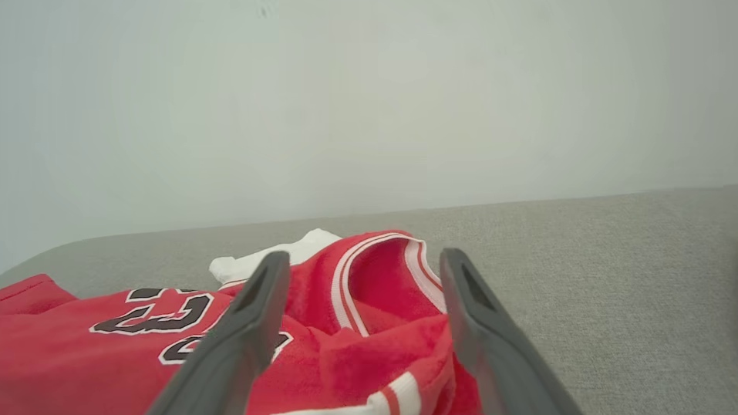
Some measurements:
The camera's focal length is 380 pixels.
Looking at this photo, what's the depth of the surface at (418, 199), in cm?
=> 57.3
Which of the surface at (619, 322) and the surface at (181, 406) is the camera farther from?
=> surface at (619, 322)
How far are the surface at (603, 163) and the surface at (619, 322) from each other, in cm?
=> 35.2
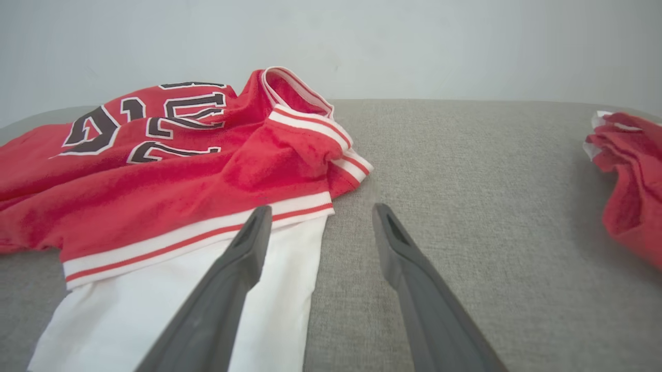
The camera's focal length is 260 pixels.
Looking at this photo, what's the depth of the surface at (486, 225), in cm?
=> 15.2
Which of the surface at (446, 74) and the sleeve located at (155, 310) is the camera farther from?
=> surface at (446, 74)
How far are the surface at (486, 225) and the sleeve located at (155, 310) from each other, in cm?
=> 18.5
